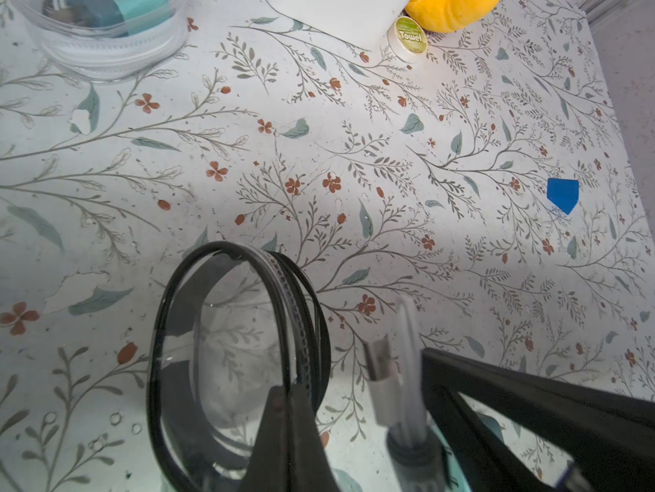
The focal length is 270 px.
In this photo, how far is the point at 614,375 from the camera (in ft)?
1.15

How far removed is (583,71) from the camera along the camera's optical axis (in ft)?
1.65

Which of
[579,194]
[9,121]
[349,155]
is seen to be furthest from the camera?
[579,194]

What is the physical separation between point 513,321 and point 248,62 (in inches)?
12.84

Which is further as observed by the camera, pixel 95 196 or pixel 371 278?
pixel 371 278

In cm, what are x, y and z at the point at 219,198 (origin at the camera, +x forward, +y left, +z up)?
(17.9, 7.4, 3.0)

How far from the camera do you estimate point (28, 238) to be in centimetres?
12.6

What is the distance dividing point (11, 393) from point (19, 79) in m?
0.16

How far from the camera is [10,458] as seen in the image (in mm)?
109

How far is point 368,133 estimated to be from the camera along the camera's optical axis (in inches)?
10.02

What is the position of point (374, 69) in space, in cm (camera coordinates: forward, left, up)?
(27.6, -4.4, 16.2)

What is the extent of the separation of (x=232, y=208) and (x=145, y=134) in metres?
0.07

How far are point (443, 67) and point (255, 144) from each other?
0.25 m

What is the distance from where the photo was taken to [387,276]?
0.756 feet

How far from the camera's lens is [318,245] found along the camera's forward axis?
0.678 feet

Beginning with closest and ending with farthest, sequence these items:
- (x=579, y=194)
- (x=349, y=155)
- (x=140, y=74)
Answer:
(x=140, y=74) < (x=349, y=155) < (x=579, y=194)

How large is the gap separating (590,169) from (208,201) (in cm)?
52.0

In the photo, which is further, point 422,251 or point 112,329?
point 422,251

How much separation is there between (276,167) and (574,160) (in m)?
0.43

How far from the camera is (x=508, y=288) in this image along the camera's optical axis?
0.30 meters

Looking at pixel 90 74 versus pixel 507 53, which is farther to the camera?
pixel 507 53

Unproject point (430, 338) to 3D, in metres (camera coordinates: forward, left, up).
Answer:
(0.238, -0.082, -0.071)

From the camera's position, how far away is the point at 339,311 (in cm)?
20.4
